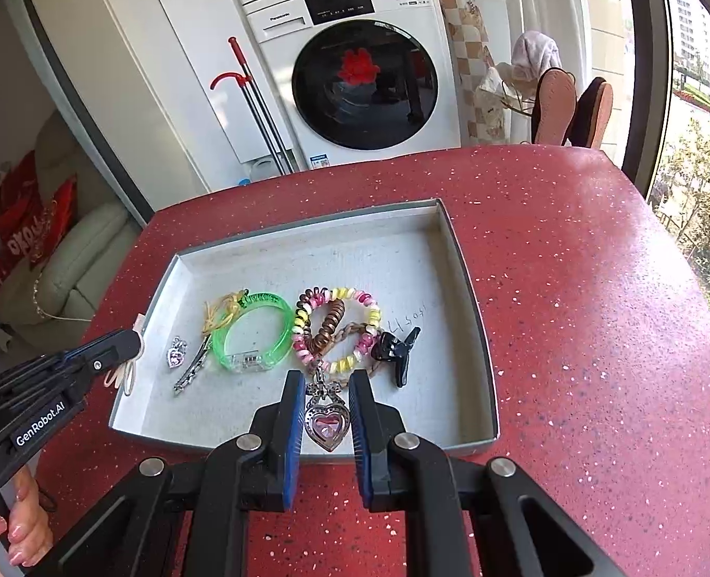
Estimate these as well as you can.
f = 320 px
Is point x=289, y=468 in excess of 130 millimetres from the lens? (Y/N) N.
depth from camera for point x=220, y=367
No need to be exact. 248 millimetres.
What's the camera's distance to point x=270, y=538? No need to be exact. 156 millimetres.
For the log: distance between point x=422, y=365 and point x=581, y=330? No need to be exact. 132 millimetres.
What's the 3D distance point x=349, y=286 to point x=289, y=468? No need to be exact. 214 millimetres.
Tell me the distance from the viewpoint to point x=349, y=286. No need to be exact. 275 millimetres.
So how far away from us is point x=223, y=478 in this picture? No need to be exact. 57 millimetres.
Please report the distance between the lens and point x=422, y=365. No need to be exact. 214 millimetres.
